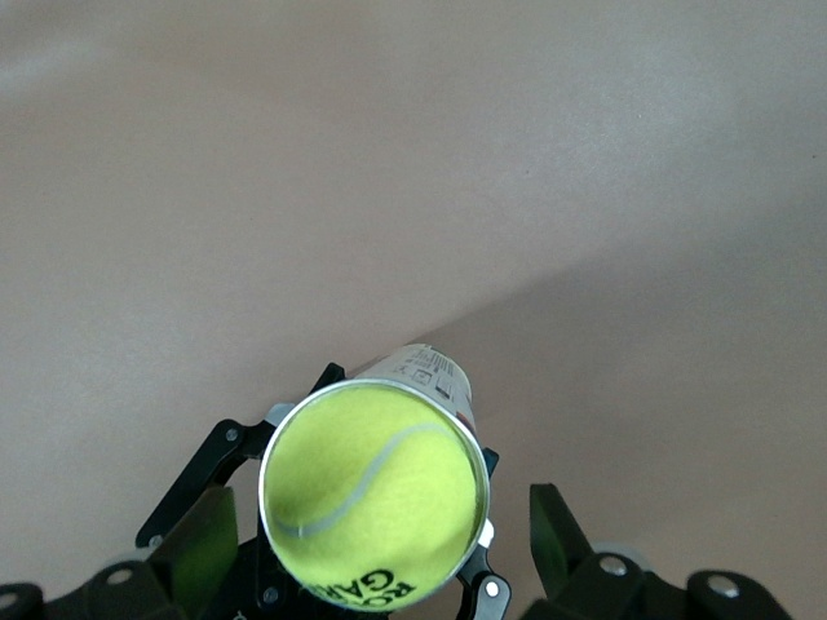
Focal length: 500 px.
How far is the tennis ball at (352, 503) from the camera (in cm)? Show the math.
True size ≈ 6.6 cm
Opposite edges: (269, 531), (471, 464)
Apparent size = sqrt((471 - 269)^2 + (531 - 464)^2) = 213 px
Depth = focal length * true size / apparent size = 500 * 6.6 / 213 = 15.5 cm
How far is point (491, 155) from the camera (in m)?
0.348
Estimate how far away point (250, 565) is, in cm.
18.7
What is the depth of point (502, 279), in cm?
35.6
